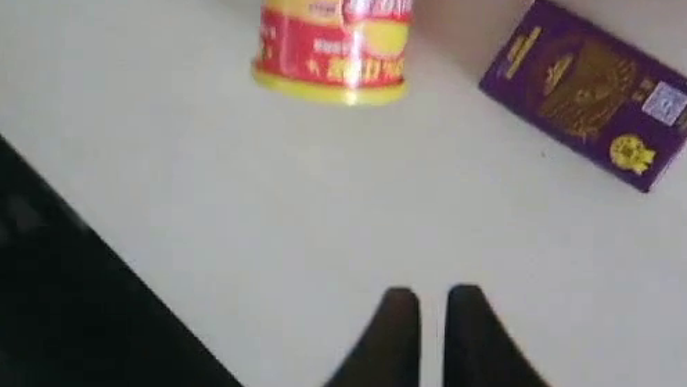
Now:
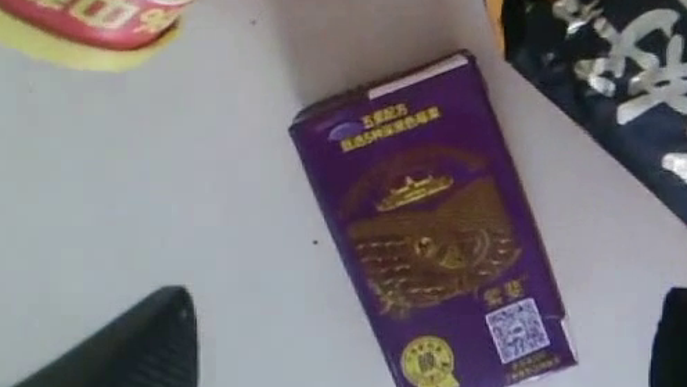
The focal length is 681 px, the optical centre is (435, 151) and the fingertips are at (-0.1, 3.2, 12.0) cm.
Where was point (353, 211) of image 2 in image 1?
[534, 104]
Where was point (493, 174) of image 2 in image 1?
[588, 37]
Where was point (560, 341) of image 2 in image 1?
out of view
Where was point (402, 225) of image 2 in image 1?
[563, 92]
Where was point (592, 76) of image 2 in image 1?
out of view
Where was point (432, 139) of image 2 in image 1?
[546, 42]
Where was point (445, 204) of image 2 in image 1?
[577, 68]
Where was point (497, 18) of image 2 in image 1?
out of view
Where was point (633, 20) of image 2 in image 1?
out of view
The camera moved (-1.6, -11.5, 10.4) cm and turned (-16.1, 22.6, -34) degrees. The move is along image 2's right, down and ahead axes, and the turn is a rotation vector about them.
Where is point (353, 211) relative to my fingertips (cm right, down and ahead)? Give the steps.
Same point in image 1: (534, 104)
Lens distortion: small
Corrected for the turn = (534, 104) rotated by (16.1, -22.6, 34) degrees = (343, -102)
Shift in y = -102 - 211 = -313 px
Pixels from centre = -102 - 151 = -253 px
Depth = (focal length * move down - pixels from centre * move ahead) / shift = (681 * (-11.5) - (-253) * 10.4) / (-313) = (-7831.5 - (-2631.2)) / (-313) = -5200.3 / (-313) = 16.6 cm
Right of the camera = (x - centre x) * depth / focal length = (353 - 435) * 16.6 / 681 = -2.0 cm
Down from the camera = (y - centre y) * depth / focal length = (211 - 151) * 16.6 / 681 = 1.5 cm
Offset = (right, down, depth) - fingertips = (-2.0, 1.5, 16.6) - (-0.1, 3.2, 12.0) = (-1.9, -1.7, 4.6) cm
Between the fingers? no
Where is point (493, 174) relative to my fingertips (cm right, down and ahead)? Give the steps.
Same point in image 1: (588, 37)
Lens distortion: small
Corrected for the turn = (588, 37) rotated by (16.1, -22.6, 34) degrees = (429, -125)
Shift in y = -125 - 174 = -299 px
Pixels from centre = -125 - 151 = -276 px
Depth = (focal length * move down - pixels from centre * move ahead) / shift = (681 * (-11.5) - (-276) * 10.4) / (-299) = (-7831.5 - (-2870.4)) / (-299) = -4961.1 / (-299) = 16.6 cm
Right of the camera = (x - centre x) * depth / focal length = (493 - 435) * 16.6 / 681 = 1.4 cm
Down from the camera = (y - centre y) * depth / focal length = (174 - 151) * 16.6 / 681 = 0.6 cm
Offset = (right, down, depth) - fingertips = (1.4, 0.6, 16.6) - (-0.1, 3.2, 12.0) = (1.5, -2.6, 4.6) cm
Between the fingers? no
